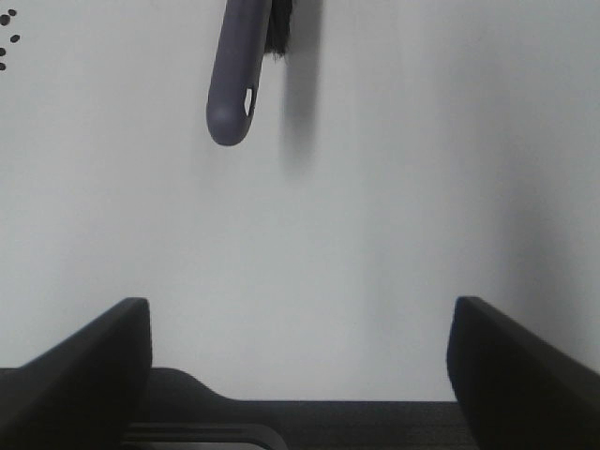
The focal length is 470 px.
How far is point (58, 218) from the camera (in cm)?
42.2
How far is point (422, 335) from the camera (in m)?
0.386
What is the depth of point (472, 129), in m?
0.417
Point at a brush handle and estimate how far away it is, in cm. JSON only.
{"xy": [238, 61], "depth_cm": 29.6}
